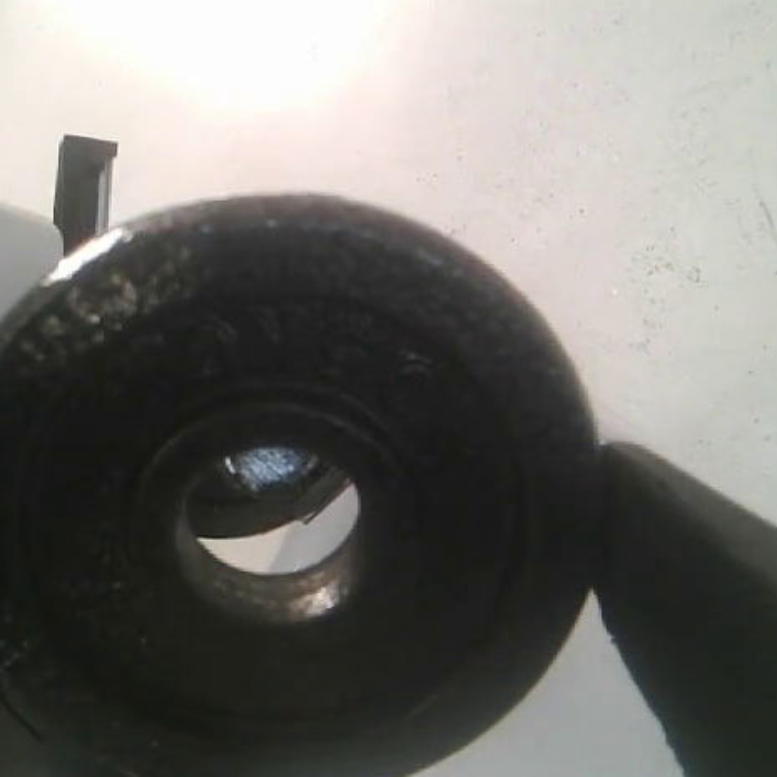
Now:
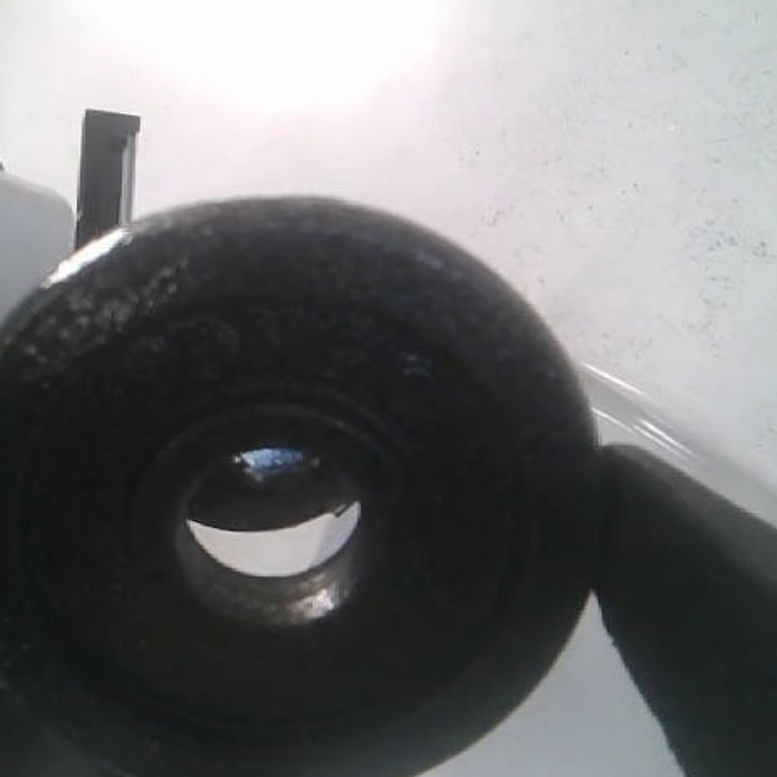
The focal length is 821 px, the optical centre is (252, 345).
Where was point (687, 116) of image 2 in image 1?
[630, 148]
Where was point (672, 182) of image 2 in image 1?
[615, 210]
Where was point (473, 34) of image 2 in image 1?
[432, 60]
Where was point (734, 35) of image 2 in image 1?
[673, 74]
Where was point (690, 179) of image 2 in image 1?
[632, 207]
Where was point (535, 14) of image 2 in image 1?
[490, 44]
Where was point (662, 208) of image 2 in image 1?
[606, 233]
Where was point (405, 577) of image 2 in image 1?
moved
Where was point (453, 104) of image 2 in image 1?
[412, 126]
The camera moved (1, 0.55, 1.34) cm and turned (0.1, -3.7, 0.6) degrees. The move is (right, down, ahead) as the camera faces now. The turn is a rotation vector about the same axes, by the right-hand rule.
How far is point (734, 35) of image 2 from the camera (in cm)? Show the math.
In image 1: (673, 74)
Lens distortion: small
Without the rotation = (673, 74) rotated by (-0.1, 3.7, -0.6) degrees = (739, 61)
Disparity in y = 61 - 35 = 26 px
Pixels from centre = 61 - 345 = -284 px
Depth = (focal length * move down - pixels from centre * move ahead) / disparity = (821 * 0.55 - (-284) * 1.34) / 26 = (451.55 - (-380.56)) / 26 = 832.11 / 26 = 32.0 cm
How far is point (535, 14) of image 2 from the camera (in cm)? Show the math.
In image 1: (490, 44)
Lens distortion: small
Without the rotation = (490, 44) rotated by (-0.1, 3.7, -0.6) degrees = (545, 36)
Disparity in y = 36 - 14 = 22 px
Pixels from centre = 36 - 345 = -309 px
Depth = (focal length * move down - pixels from centre * move ahead) / disparity = (821 * 0.55 - (-309) * 1.34) / 22 = (451.55 - (-414.06)) / 22 = 865.61 / 22 = 39.3 cm
